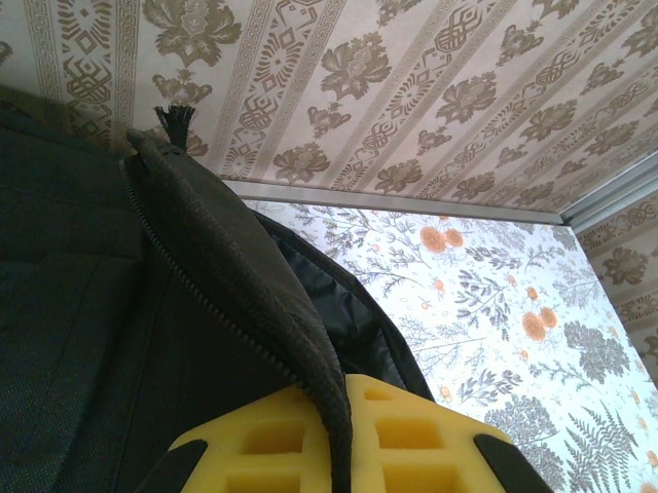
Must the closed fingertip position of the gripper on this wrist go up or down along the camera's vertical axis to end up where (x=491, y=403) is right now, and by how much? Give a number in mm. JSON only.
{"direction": "down", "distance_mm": 141}

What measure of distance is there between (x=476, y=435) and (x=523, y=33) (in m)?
0.409

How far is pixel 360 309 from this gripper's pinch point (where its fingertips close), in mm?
208

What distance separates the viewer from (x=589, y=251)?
29.02 inches

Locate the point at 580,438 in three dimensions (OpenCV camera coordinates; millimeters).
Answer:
(299, 230, 478)

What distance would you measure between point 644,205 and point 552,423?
0.426m

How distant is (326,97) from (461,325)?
0.304 m

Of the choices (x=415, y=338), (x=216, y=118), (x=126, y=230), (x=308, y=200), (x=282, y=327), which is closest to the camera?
(x=282, y=327)

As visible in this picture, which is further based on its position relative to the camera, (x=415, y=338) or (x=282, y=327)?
(x=415, y=338)

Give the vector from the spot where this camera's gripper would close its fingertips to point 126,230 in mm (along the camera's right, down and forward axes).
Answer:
(-154, -47, 202)

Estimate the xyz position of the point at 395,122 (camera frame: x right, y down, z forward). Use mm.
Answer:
(69, -136, 438)

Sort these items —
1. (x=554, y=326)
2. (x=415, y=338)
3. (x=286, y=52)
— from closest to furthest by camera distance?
(x=286, y=52)
(x=415, y=338)
(x=554, y=326)

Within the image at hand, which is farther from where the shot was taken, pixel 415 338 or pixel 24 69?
pixel 415 338

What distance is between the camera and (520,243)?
617 millimetres

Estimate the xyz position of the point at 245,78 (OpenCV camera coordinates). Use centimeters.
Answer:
(-7.6, -14.7, 34.8)

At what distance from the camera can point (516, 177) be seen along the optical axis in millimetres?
601

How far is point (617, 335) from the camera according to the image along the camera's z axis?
24.09 inches

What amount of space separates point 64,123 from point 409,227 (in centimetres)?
39.1

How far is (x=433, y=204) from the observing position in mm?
594

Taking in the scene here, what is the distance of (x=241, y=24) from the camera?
305mm

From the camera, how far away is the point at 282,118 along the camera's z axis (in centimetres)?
39.9

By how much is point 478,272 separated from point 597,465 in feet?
0.862

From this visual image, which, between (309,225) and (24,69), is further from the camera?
(309,225)

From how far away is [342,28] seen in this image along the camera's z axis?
324 millimetres

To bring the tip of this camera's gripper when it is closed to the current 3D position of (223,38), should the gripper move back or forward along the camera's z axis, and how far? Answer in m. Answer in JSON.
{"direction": "forward", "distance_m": 0.218}

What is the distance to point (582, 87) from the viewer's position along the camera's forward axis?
450 millimetres

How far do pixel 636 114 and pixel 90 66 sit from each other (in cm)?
62.6
